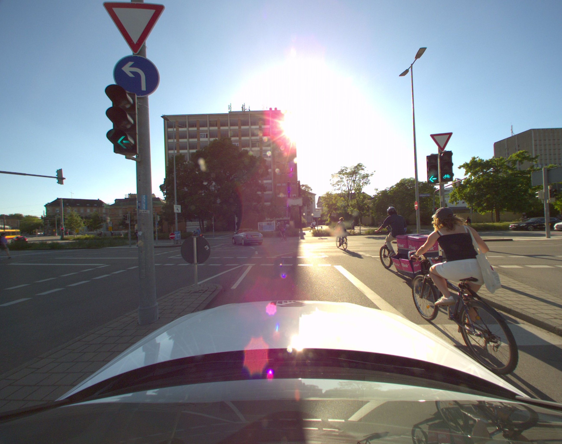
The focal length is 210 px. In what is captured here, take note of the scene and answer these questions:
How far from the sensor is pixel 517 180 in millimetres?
30510

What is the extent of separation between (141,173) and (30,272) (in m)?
10.1

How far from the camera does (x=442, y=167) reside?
5.67 metres

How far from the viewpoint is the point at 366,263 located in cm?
710

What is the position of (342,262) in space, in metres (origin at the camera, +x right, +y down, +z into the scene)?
(2.11, 1.49, 7.67)

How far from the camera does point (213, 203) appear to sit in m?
39.7

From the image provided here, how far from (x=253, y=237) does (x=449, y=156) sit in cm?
1320

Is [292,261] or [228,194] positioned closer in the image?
[292,261]

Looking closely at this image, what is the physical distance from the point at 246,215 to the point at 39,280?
3574 cm

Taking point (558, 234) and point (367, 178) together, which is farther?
point (367, 178)

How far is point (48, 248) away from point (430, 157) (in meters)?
35.3

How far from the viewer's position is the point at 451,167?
559 centimetres

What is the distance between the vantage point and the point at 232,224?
4628cm

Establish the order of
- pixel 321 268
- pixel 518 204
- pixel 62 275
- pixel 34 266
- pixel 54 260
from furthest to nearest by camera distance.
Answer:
pixel 518 204, pixel 54 260, pixel 34 266, pixel 62 275, pixel 321 268

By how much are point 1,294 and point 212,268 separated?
16.7ft

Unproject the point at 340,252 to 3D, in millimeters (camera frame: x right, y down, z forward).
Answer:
(2618, 1508, 9978)

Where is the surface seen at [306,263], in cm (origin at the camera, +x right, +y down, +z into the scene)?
(79, 152, 758)

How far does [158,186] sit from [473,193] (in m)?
57.0

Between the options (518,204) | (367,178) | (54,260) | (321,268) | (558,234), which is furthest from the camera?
(367,178)

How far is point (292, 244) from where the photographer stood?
55.4ft

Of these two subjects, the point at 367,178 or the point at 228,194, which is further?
the point at 367,178

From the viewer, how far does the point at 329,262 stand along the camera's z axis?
7.54 m

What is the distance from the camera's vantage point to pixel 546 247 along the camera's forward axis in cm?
954
